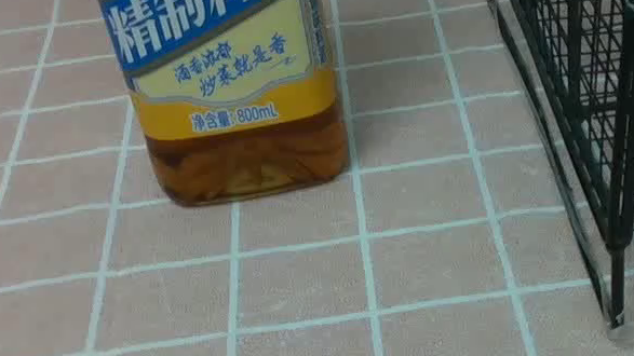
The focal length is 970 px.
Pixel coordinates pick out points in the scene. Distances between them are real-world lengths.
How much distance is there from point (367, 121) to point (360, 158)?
27 mm

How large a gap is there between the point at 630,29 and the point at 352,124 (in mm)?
198

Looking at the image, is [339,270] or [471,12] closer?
[339,270]

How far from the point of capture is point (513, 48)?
458mm

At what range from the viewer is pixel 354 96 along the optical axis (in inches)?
17.58

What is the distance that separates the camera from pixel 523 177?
1.265 feet

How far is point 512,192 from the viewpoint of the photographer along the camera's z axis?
37.9cm

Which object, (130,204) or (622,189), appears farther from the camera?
(130,204)

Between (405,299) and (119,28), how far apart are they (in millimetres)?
137

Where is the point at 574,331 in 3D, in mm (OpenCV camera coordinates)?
(86, 51, 318)

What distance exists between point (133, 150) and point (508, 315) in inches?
7.43

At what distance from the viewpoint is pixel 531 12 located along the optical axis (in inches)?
15.62

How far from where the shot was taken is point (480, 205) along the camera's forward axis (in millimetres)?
375

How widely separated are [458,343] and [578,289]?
0.049 metres

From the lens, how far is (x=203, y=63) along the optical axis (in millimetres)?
358

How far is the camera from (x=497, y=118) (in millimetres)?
420

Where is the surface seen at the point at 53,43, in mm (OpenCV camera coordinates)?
(-133, -68, 517)

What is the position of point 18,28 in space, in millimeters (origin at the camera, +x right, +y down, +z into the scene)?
(-154, -77, 534)

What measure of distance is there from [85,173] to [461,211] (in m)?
0.162

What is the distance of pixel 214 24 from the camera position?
35.0 centimetres
